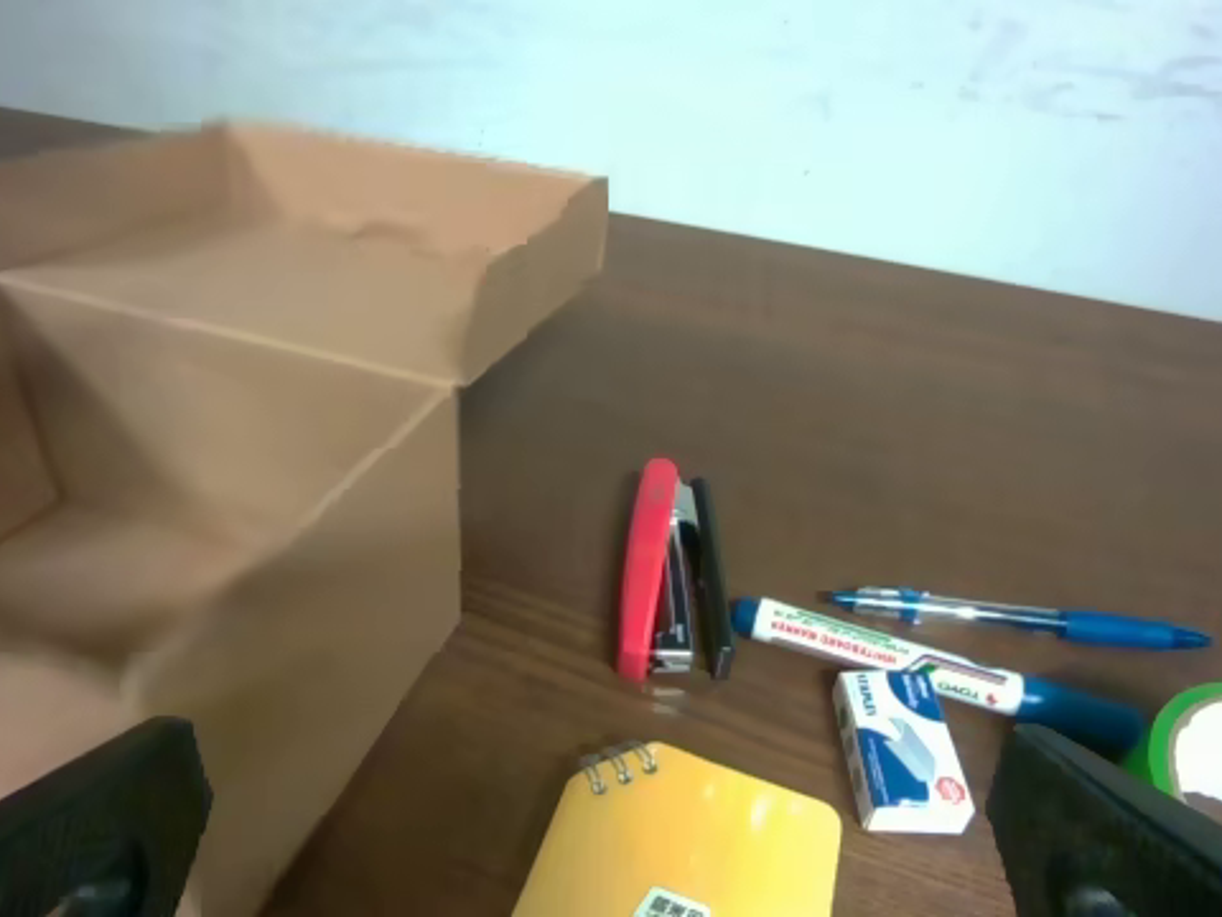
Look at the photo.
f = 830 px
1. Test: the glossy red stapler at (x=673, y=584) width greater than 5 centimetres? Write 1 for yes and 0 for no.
0
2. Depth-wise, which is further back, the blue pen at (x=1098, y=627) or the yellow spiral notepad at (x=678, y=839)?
blue pen
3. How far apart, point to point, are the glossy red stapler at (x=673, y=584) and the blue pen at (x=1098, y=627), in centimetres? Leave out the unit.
16
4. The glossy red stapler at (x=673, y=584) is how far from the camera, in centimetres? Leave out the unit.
31
